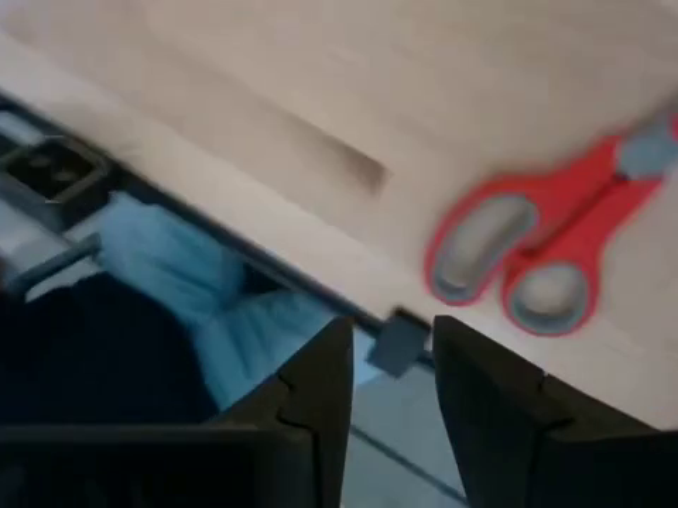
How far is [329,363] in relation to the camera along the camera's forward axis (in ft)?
0.26

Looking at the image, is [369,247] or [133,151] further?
[133,151]

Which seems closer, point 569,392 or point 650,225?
point 569,392

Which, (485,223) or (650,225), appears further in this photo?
(485,223)

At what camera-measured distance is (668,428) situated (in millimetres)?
222

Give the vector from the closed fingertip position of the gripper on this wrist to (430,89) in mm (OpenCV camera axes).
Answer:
(22, -82, 65)

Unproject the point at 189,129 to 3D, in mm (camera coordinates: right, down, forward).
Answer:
(-78, -66, 241)

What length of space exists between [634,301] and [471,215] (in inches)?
3.03

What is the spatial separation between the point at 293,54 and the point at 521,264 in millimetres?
133

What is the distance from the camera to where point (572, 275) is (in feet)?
0.64

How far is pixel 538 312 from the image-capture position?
0.704 ft

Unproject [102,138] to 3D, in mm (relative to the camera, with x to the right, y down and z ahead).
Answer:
(-143, -70, 279)

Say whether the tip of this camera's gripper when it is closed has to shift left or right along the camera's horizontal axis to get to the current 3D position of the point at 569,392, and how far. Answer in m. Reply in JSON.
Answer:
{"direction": "right", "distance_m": 0.022}

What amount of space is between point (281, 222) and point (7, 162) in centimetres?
15.9

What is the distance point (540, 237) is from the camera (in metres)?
0.19

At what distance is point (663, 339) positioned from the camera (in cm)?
19.4

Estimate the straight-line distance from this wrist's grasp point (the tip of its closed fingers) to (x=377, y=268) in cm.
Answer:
13.5

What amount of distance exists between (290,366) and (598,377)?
0.667 feet

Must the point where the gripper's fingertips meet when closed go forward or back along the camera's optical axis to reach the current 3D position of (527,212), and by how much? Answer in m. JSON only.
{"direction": "forward", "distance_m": 0.077}

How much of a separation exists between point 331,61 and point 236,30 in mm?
45

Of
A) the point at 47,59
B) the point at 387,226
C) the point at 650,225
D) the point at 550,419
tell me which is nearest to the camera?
the point at 550,419

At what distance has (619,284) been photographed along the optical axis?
7.40 inches

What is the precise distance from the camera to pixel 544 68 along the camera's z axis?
6.01 inches

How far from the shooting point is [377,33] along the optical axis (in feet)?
0.56

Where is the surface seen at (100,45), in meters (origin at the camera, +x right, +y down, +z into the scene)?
(-0.121, -0.106, 0.233)

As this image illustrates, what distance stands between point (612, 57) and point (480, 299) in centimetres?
12.0

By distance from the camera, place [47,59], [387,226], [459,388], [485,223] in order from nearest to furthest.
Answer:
[459,388] → [485,223] → [387,226] → [47,59]
